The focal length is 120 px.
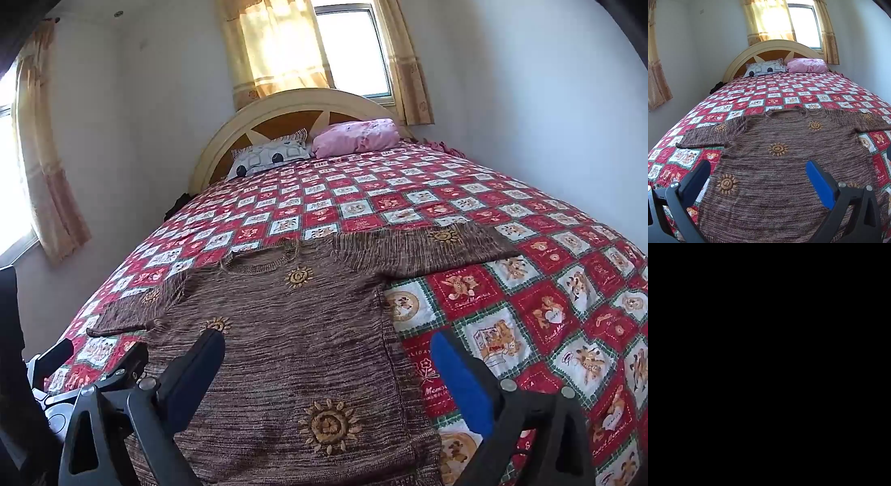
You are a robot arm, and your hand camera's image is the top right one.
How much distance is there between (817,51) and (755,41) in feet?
3.34

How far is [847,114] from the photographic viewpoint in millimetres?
377

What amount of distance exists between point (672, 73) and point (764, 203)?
1.87m

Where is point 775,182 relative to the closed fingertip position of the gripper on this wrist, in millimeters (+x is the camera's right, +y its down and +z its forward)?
(28, 84, 83)

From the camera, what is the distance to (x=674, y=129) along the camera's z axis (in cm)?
49.8

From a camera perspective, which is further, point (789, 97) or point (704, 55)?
point (704, 55)

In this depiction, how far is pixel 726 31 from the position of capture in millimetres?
1421

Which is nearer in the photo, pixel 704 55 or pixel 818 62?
pixel 818 62

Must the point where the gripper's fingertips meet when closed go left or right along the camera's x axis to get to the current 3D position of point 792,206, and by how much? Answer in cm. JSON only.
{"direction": "right", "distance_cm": 5.9}

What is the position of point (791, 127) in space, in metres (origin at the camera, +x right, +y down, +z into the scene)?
(0.073, 0.019, 0.374)

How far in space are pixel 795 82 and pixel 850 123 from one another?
2.262 feet

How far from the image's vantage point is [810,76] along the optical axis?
1121mm

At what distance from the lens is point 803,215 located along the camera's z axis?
0.14m

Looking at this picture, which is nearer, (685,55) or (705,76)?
(685,55)

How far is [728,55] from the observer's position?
1.64m

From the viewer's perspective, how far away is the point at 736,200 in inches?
7.16

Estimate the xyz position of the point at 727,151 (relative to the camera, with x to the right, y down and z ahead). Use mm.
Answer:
(-114, 82, 295)

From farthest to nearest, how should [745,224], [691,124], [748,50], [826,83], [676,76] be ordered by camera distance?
[748,50]
[676,76]
[826,83]
[691,124]
[745,224]

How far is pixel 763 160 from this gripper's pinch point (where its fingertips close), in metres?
0.15

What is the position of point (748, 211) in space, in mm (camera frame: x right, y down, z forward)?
(-34, 166, 162)

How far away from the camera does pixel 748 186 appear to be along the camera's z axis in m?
0.21

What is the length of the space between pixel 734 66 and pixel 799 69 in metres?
1.07

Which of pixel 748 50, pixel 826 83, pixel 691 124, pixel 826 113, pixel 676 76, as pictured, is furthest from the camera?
pixel 748 50

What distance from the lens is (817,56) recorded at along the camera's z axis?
1528 mm

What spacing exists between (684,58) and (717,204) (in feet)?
6.90

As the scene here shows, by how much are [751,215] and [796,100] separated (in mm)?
524

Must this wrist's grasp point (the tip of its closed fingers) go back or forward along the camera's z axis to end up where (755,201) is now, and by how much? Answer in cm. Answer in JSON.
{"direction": "forward", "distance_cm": 5.2}
